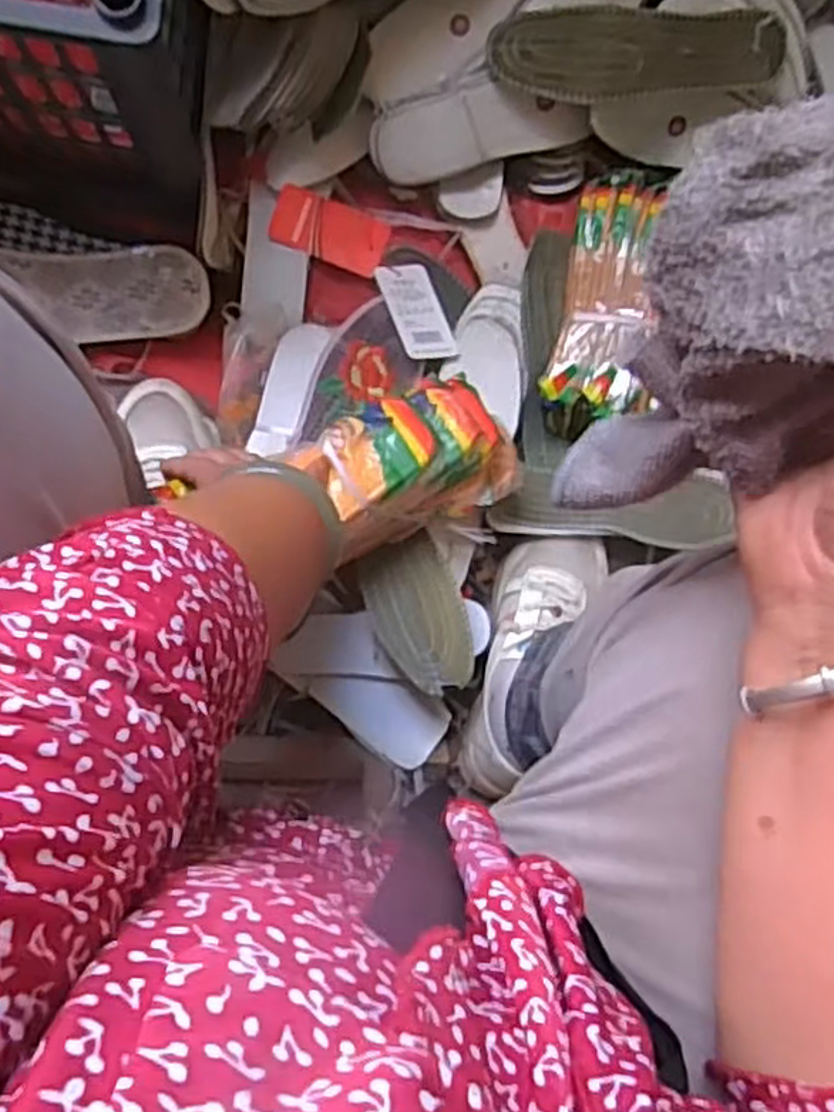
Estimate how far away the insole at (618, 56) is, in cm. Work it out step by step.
Edge pixels: (488, 56), (783, 56)
True size ≈ 22.5 cm
Apparent size = 783 − 488 = 295 px
Focal length ≈ 930 px
Depth = focal length × true size ÷ apparent size = 930 × 22.5 ÷ 295 = 70.9 cm
